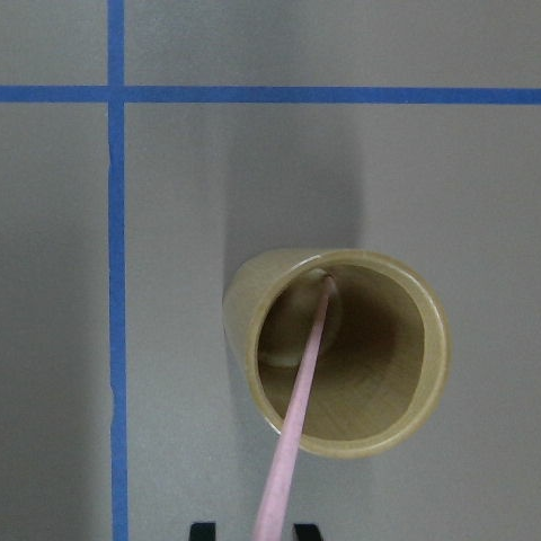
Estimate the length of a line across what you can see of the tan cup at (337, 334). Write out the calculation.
True size ≈ 8.0 cm
Edges: (337, 249), (337, 457)
Apparent size = 457 − 249 = 208 px
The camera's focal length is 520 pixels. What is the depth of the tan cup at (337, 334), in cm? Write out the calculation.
Distance from the camera = focal length × true size ÷ apparent size = 520 × 8.0 ÷ 208 = 20.0 cm
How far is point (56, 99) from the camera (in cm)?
31.8
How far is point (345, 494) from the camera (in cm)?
33.4
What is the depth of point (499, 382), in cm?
33.3
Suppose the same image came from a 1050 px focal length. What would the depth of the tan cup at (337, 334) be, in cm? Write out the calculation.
Distance from the camera = focal length × true size ÷ apparent size = 1050 × 8.0 ÷ 208 = 40.4 cm
